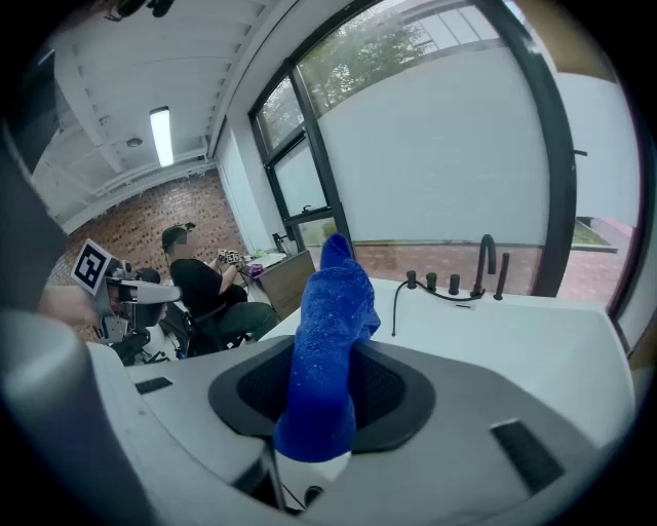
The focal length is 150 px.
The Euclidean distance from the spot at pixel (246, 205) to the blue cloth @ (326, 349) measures 2.36 m.
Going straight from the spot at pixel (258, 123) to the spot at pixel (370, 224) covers 1.95 m.
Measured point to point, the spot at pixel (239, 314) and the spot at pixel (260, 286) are 0.26 m apart.
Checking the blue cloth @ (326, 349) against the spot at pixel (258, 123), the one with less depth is the blue cloth @ (326, 349).
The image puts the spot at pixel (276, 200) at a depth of 1.91 m.
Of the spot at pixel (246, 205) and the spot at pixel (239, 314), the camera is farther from the spot at pixel (246, 205).
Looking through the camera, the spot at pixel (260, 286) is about 1.05 m away.
